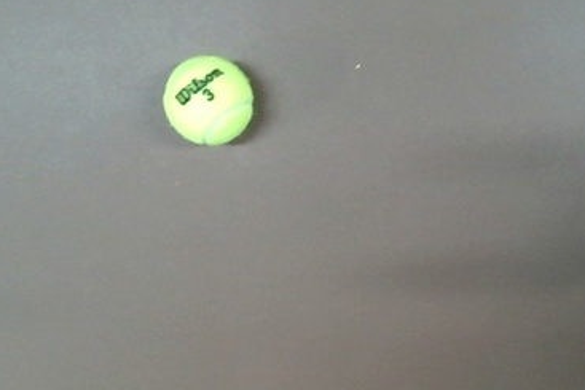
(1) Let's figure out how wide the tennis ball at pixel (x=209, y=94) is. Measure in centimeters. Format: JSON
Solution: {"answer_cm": 6.8}
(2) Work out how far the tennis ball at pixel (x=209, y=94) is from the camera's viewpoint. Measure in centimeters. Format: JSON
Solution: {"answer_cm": 46.0}
